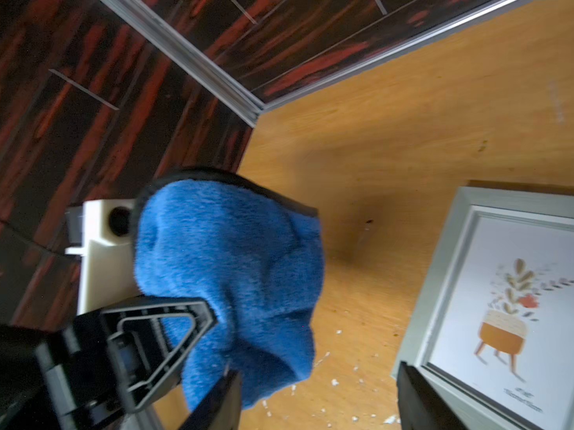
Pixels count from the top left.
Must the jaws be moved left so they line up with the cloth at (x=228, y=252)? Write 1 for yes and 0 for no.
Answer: 1
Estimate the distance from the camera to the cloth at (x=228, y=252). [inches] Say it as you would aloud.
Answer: six inches
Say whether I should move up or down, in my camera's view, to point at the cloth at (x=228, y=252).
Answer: up
